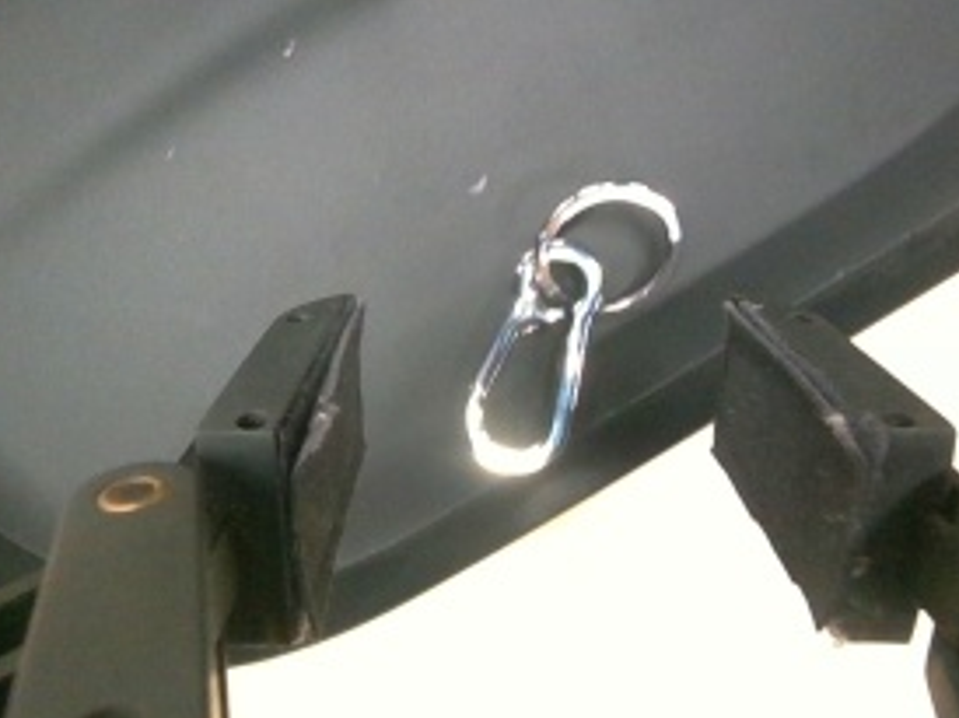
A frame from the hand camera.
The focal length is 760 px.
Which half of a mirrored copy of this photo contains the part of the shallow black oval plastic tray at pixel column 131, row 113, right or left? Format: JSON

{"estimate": "right"}

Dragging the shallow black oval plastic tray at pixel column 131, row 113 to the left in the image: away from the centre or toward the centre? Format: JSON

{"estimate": "away from the centre"}

